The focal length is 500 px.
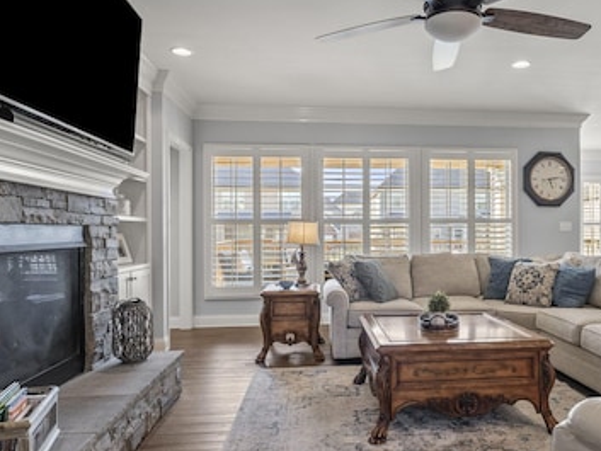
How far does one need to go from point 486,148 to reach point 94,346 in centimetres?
487

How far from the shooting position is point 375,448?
2.58 metres

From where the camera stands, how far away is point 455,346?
8.78 ft

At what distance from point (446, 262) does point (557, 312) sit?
1.28 metres

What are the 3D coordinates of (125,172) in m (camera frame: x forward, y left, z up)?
(3.39, 1.09, 0.33)

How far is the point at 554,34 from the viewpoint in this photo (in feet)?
8.83

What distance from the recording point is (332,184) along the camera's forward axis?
6.11m

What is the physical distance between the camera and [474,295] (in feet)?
15.7

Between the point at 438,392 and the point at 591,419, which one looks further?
the point at 438,392

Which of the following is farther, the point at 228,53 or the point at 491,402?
the point at 228,53

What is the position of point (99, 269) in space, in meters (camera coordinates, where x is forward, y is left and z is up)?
(3.46, 1.27, -0.29)

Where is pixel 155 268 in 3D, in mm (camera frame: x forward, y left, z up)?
(4855, 1297, -395)

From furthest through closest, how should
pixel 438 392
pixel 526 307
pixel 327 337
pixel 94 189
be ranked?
pixel 327 337 > pixel 526 307 > pixel 94 189 > pixel 438 392

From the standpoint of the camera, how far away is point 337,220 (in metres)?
6.12

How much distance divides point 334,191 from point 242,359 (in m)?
2.45

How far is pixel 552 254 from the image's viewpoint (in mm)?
6142

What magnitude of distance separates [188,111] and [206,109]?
24 cm

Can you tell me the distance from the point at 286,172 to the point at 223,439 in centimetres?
375

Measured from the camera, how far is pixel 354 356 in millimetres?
4247

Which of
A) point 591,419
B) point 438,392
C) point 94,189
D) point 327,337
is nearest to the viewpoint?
point 591,419

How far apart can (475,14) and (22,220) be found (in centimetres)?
240

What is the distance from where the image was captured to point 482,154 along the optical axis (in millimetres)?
6114

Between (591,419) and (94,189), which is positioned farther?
(94,189)
